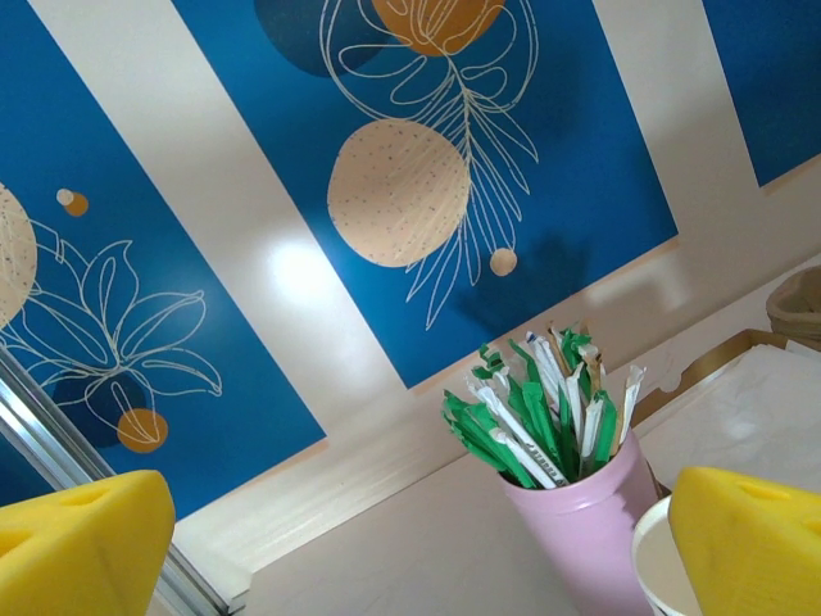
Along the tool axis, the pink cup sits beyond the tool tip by 18.5 centimetres.
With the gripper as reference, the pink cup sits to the right.
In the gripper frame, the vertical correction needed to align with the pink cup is 21.9 centimetres down.
